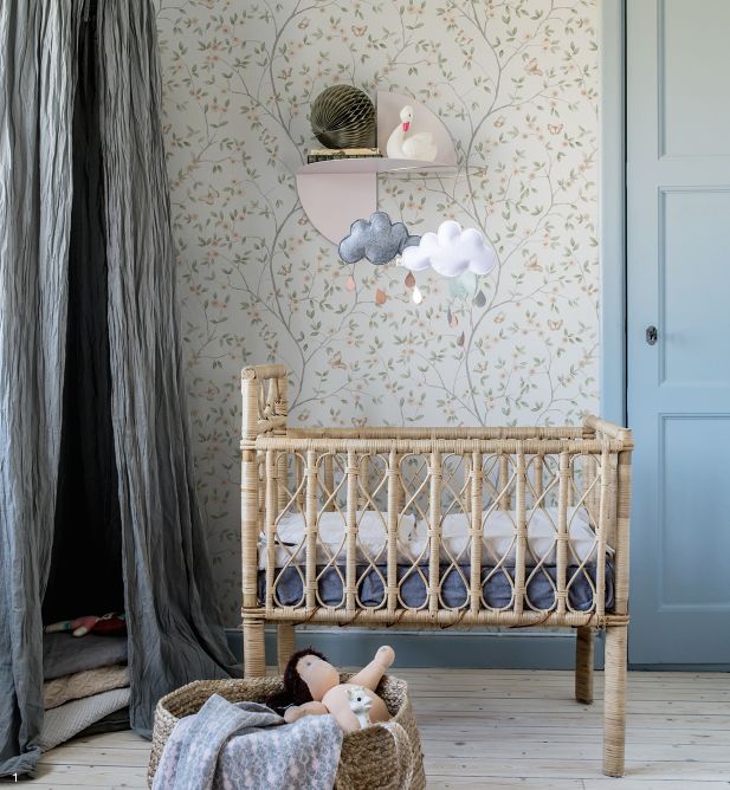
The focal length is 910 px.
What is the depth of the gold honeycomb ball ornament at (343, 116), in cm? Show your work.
Edges: (309, 117), (376, 117)
Physical span ≈ 18.9 cm
Apparent span = 376 - 309 = 67 px
Distance from the camera = focal length · physical span / apparent span = 910 · 18.9 / 67 = 256.7 cm
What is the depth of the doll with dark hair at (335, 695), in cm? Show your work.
Edges: (274, 700), (383, 701)
Physical span ≈ 23.2 cm
Apparent span = √((383 - 274)² + (701 - 700)²) = 109 px
Distance from the camera = focal length · physical span / apparent span = 910 · 23.2 / 109 = 193.7 cm
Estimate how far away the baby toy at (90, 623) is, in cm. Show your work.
Edges: (44, 628), (126, 625)
Physical span ≈ 22.9 cm
Apparent span = √((126 - 44)² + (628 - 625)²) = 82 px
Distance from the camera = focal length · physical span / apparent span = 910 · 22.9 / 82 = 254.1 cm
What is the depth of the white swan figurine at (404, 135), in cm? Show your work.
Edges: (411, 106), (411, 160)
Physical span ≈ 15.6 cm
Apparent span = 160 - 106 = 54 px
Distance from the camera = focal length · physical span / apparent span = 910 · 15.6 / 54 = 262.9 cm
